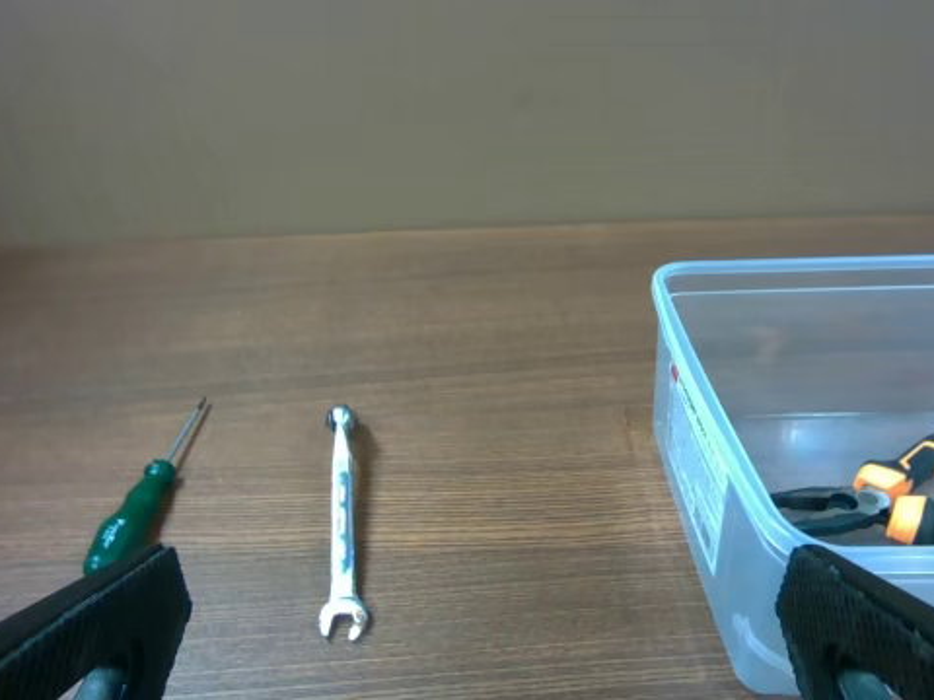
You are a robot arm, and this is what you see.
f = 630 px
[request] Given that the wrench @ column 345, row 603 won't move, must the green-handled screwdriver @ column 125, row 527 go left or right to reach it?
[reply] Right
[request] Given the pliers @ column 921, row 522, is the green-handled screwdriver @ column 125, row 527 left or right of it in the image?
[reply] Left
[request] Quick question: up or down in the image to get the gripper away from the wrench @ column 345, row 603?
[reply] Up
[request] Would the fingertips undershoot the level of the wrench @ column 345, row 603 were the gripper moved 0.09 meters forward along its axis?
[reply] Yes
